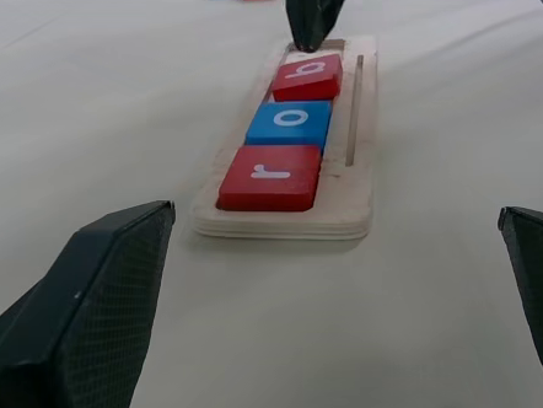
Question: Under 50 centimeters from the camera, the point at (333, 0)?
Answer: yep

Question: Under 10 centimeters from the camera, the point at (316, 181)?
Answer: nope

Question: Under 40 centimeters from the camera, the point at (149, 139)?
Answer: yep

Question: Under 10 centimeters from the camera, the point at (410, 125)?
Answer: nope

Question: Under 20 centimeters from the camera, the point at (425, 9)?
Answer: nope

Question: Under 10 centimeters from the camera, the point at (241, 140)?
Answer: nope

